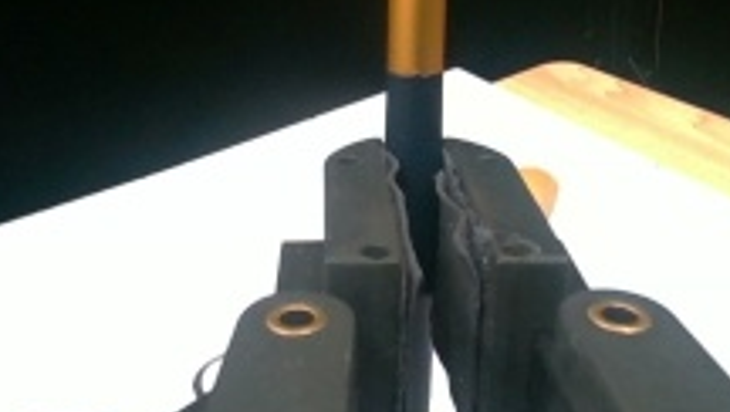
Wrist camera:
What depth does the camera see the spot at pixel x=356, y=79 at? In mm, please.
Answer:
The depth is 1164 mm.
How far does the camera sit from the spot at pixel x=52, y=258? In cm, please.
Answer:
It's about 41.1 cm away.
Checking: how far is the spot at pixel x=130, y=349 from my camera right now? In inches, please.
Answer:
The camera is 13.4 in from the spot at pixel x=130, y=349.
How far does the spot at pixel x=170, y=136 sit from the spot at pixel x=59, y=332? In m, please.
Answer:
The distance is about 0.725 m.
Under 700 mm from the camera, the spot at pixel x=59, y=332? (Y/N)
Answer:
Y
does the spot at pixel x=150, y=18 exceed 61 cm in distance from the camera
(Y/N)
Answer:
Y
